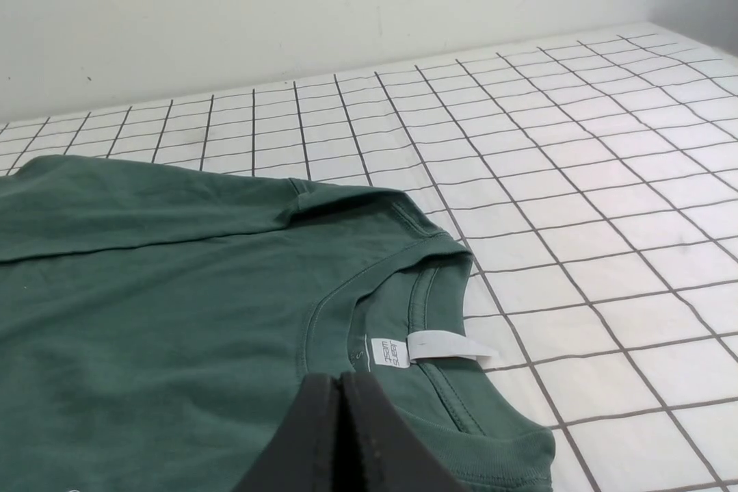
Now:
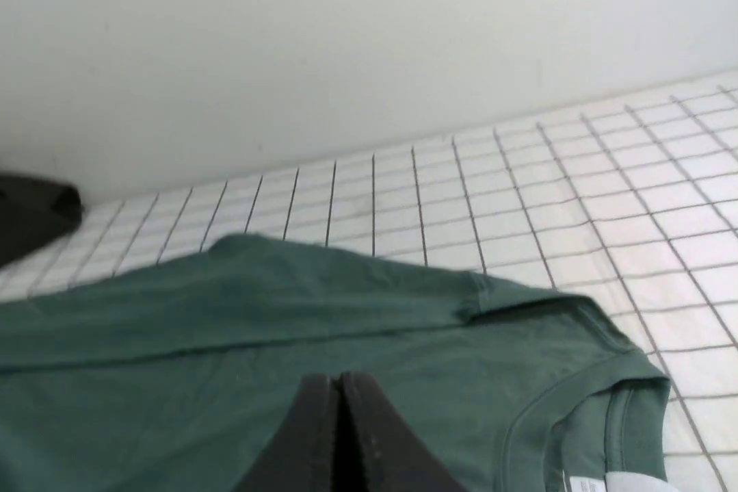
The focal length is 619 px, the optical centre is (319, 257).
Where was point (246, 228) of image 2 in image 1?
[63, 154]
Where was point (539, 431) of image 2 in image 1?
[346, 307]
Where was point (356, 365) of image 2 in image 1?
[164, 264]
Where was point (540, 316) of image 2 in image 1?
[359, 217]
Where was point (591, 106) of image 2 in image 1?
[425, 59]
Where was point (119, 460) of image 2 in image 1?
out of view
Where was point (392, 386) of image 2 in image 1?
[201, 281]
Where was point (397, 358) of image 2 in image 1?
[210, 257]
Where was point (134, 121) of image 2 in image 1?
out of view
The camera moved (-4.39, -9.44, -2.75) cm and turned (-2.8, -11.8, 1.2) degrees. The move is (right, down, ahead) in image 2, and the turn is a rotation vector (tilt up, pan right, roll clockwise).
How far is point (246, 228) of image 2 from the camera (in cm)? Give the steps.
In image 1: (63, 154)
Lens distortion: small
With the camera's turn undone = (63, 154) rotated by (2.8, 11.8, -1.2) degrees = (199, 134)
Parallax in y = 134 - 228 = -94 px
Pixels from centre = 134 - 257 = -123 px
Depth = (focal length * move down - pixels from centre * move ahead) / parallax = (619 * (-9.44) - (-123) * (-2.75)) / (-94) = (-5843.36 - 338.25) / (-94) = -6181.61 / (-94) = 65.8 cm
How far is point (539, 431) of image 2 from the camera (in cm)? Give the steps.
In image 1: (346, 307)
Lens distortion: small
With the camera's turn undone = (346, 307) rotated by (2.8, 11.8, -1.2) degrees = (477, 276)
Parallax in y = 276 - 431 = -155 px
Pixels from centre = 276 - 257 = 19 px
Depth = (focal length * move down - pixels from centre * move ahead) / parallax = (619 * (-9.44) - 19 * (-2.75)) / (-155) = (-5843.36 - (-52.25)) / (-155) = -5791.11 / (-155) = 37.4 cm
